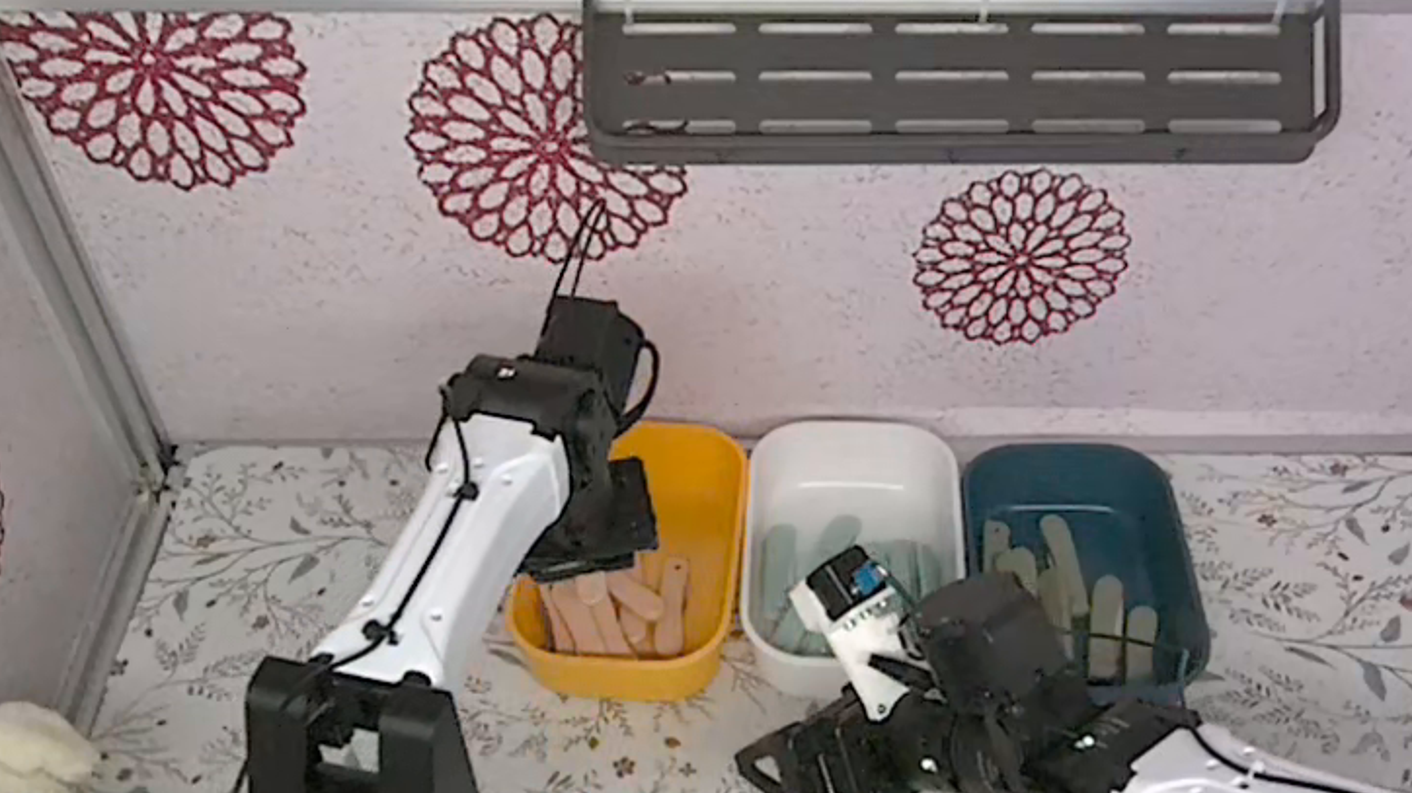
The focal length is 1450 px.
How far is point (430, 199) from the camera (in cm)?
109.3
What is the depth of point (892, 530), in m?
1.185
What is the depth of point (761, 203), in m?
1.105
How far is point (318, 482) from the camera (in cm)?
122.9
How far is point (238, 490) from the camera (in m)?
1.214
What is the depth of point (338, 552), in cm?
116.9
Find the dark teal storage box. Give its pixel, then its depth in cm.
(1126, 507), 116.3 cm
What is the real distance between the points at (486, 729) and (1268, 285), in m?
0.708
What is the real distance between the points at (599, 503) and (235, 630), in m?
0.395
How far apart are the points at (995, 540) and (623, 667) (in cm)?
31.7
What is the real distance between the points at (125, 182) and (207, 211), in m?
0.059
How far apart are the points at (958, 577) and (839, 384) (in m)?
0.519
